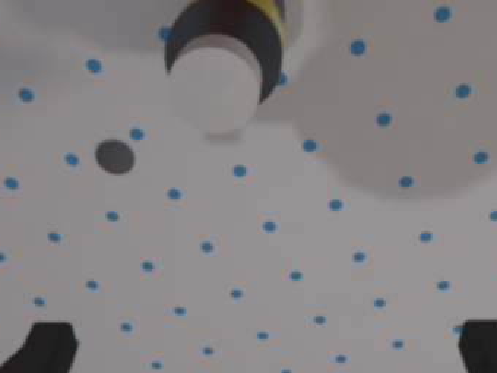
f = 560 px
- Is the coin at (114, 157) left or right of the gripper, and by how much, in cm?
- 8 centimeters to the left
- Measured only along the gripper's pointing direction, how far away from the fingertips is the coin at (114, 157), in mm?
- 167 millimeters
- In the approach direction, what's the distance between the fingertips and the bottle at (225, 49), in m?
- 0.08 meters
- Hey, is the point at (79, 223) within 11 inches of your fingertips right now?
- yes
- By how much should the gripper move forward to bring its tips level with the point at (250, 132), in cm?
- 17 centimeters
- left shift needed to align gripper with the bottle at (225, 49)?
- yes
